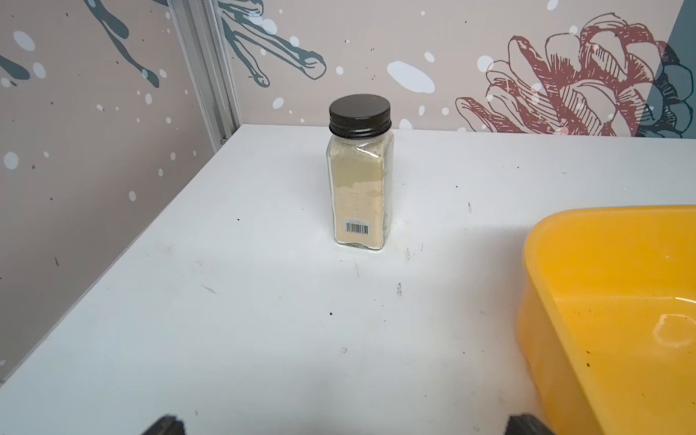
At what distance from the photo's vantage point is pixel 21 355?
0.280m

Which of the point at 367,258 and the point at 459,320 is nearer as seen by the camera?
the point at 459,320

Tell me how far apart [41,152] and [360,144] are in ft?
0.913

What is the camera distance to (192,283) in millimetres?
266

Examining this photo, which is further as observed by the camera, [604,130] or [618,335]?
[604,130]

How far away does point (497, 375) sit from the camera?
0.197 m

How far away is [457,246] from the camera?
0.920 ft

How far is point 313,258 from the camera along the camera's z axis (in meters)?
0.279

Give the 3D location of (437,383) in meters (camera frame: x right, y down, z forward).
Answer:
(0.051, 0.089, 0.196)

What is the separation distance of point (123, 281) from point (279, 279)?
0.125 meters

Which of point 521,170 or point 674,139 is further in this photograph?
point 674,139

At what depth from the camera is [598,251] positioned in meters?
0.205

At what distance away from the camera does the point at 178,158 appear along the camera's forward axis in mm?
448

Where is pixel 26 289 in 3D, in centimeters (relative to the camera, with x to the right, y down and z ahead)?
(-26.7, 5.6, 28.6)

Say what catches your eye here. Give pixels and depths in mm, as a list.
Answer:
- spice jar [360,181]: 244 mm
- box wall [690,358]: 194 mm

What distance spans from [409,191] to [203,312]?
0.686 feet

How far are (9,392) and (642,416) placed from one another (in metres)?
0.357

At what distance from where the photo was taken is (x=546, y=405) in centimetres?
17.5
